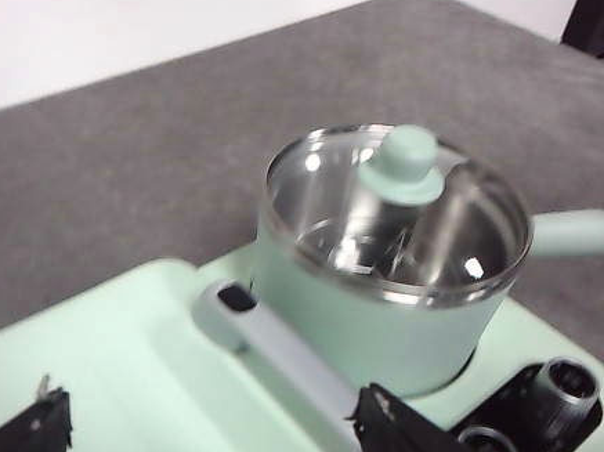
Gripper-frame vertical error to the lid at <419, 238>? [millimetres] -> down 71 mm
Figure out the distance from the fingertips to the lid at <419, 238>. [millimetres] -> approx. 348 mm
